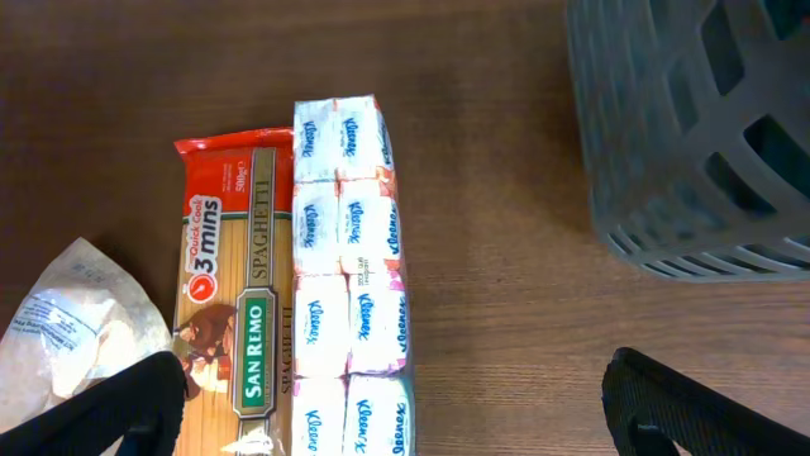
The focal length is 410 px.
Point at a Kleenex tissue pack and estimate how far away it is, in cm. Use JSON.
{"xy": [352, 392], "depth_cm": 21.0}
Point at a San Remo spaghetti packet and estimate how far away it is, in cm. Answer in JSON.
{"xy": [234, 279], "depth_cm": 26.9}
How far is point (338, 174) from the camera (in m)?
0.237
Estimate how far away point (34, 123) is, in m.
0.365
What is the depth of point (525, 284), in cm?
28.1
